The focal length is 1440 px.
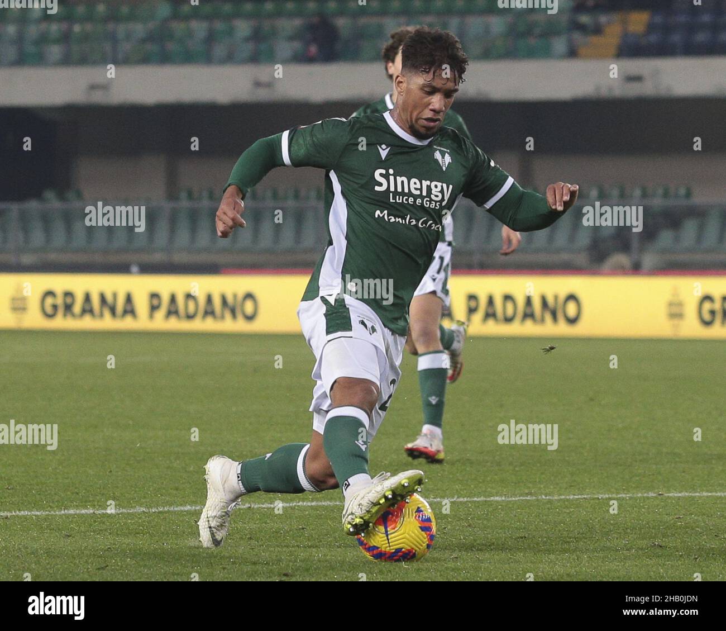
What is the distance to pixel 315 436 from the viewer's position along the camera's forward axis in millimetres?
5227

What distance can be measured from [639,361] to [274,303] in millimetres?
5817

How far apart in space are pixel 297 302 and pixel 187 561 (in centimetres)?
1371

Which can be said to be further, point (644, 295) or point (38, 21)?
point (38, 21)

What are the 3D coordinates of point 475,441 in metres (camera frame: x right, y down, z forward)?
(0.72, 0.80, 9.17)

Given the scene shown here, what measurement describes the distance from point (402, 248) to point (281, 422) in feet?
15.8

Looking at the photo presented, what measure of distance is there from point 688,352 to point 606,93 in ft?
29.4

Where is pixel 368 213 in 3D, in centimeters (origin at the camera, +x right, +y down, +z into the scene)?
(2, -37, 523)

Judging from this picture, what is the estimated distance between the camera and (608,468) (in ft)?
26.1

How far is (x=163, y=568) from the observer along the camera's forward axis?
5.00m

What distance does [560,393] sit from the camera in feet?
40.0

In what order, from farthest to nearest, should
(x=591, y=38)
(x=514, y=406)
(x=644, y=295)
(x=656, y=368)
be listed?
1. (x=591, y=38)
2. (x=644, y=295)
3. (x=656, y=368)
4. (x=514, y=406)

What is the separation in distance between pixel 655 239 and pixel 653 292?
2615 mm

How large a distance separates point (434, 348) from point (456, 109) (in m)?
19.8

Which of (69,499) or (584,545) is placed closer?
(584,545)

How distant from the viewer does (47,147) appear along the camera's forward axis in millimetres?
28391

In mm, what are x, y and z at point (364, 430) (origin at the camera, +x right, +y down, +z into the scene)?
(5, 388, 4871)

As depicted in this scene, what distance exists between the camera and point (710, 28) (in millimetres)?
24844

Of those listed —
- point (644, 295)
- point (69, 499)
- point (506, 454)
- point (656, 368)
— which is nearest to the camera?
point (69, 499)

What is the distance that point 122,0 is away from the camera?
95.8 feet

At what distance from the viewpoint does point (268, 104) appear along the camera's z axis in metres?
27.7

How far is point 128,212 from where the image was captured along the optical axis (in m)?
23.3

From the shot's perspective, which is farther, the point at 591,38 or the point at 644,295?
the point at 591,38
